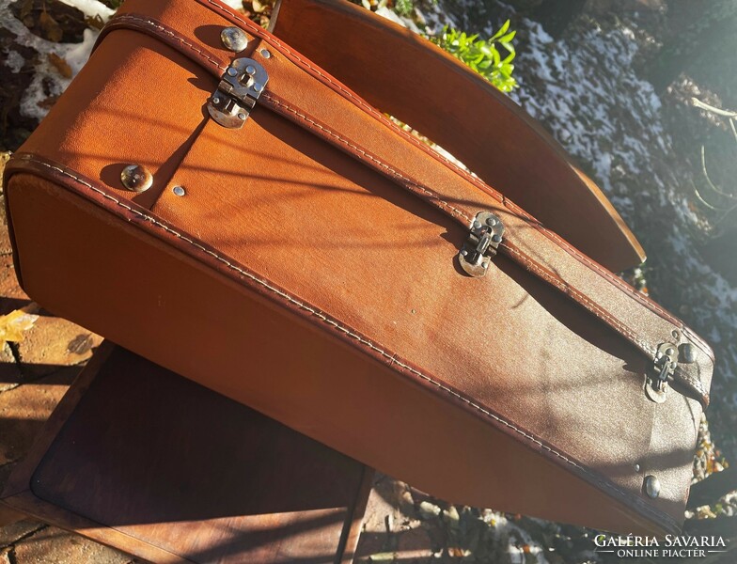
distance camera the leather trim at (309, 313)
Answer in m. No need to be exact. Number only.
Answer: 0.56
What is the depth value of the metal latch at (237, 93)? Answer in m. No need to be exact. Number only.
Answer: 0.59
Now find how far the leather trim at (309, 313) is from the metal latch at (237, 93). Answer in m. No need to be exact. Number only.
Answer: 0.18
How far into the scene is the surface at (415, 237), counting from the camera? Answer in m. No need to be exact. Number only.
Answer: 0.63
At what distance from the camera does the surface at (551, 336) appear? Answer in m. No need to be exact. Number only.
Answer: 0.66
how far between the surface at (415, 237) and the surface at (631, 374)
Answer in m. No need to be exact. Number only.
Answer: 0.25
